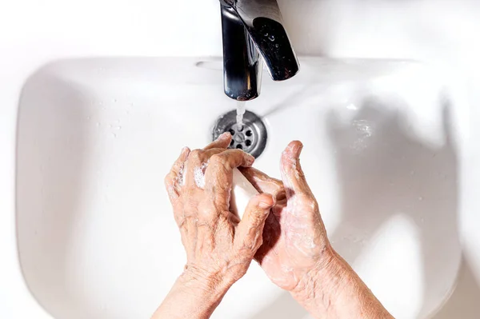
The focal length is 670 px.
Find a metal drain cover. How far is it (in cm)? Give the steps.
Location: (243, 133)
Edge pixels: (218, 119), (266, 143)
Size in pixels = sqrt((266 - 218)^2 + (143 - 119)^2) = 54 px
Real size ≈ 6.8 cm
Depth = focal length * real size / size in pixels = 670 * 6.8 / 54 = 84.4 cm
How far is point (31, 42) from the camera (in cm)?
73.6
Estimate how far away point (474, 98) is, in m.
0.749
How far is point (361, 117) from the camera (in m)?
0.844
